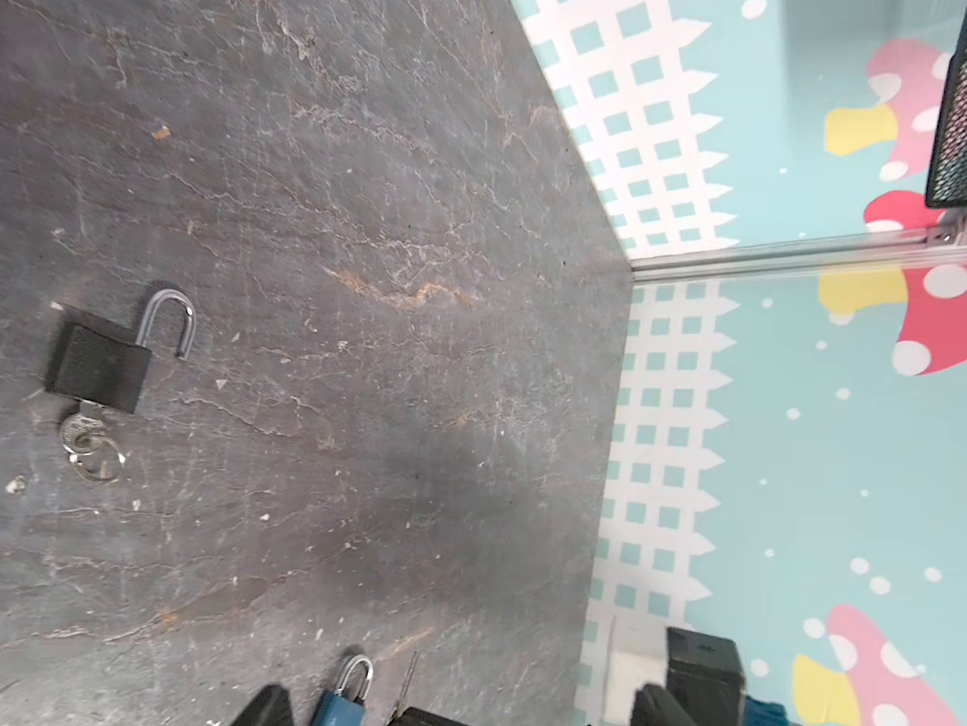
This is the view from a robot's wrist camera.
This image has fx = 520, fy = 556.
Operator: Does `assert z(the blue padlock at (336,721)) >= z(the black padlock at (101,366))` pass, with z the distance along the camera's optical axis?
Robot: yes
Operator: Suppose the picture is drawn on a screen starting at its top row. Which shows up first, the black padlock at (101,366) or the blue padlock at (336,721)?
Robot: the black padlock
Operator: Turn this picture upside down. Is the blue padlock at (336,721) then on the right or left of the black padlock at (101,366)?
Robot: left
Operator: Tapping the black padlock at (101,366) on its left edge sends it which way, away from the centre or toward the centre of the image?
Robot: toward the centre
Operator: For a time-of-flight sensor at the lens, would the blue padlock at (336,721) or the black padlock at (101,366) return its echo earlier? Answer the black padlock at (101,366) or the blue padlock at (336,721).
Robot: the black padlock
